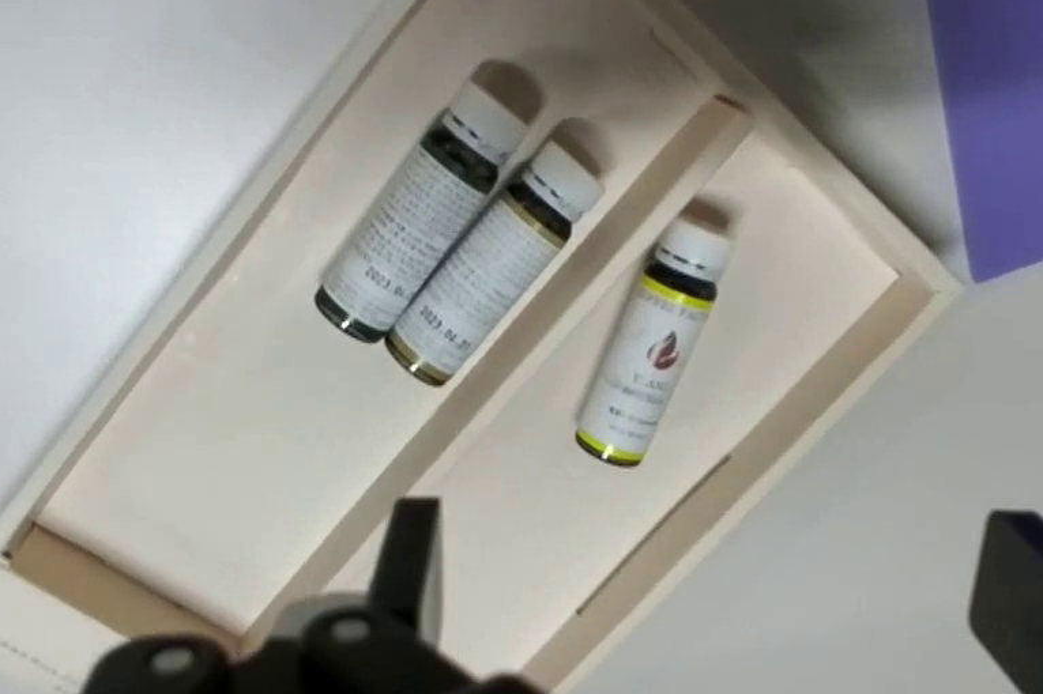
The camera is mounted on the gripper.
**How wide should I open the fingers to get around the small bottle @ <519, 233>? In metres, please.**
0.023 m

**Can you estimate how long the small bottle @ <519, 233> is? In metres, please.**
0.077 m

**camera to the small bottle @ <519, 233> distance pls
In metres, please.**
0.282 m

